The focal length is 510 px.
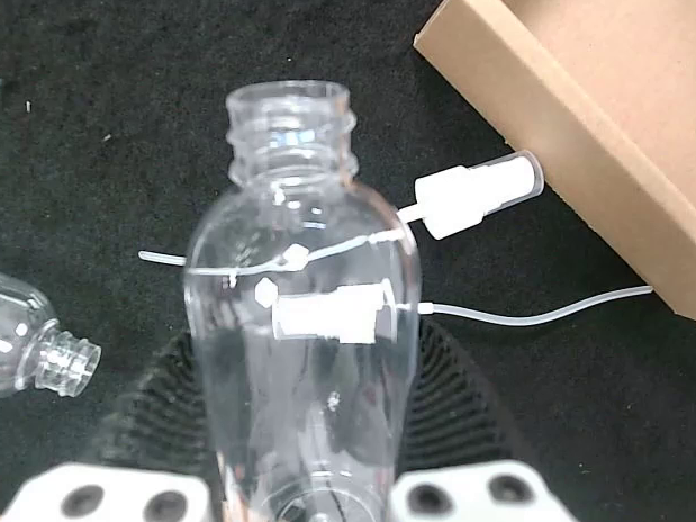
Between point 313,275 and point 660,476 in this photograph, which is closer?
point 313,275

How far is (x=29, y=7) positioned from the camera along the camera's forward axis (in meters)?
0.175

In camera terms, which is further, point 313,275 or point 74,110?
point 74,110

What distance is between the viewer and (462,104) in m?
0.193

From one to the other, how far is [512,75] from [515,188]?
1.76 inches

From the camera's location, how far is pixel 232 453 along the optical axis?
101 millimetres

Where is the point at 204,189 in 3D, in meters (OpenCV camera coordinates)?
(-0.053, -0.027, 0.188)

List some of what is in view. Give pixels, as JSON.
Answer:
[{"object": "open bottle", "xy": [305, 248]}]

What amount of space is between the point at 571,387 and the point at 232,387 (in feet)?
0.532

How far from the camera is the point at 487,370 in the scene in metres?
0.207

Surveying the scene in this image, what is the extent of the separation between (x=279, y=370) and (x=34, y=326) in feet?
0.414

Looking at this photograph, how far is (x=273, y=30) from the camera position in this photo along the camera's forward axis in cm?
18.4

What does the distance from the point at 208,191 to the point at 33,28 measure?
8.2 centimetres

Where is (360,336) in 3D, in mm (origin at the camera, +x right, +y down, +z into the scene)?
(2, 15, 100)

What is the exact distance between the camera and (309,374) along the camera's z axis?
0.098 meters

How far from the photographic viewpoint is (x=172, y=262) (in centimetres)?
19.0

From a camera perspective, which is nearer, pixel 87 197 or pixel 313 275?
pixel 313 275

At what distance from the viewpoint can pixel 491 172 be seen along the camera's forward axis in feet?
0.597
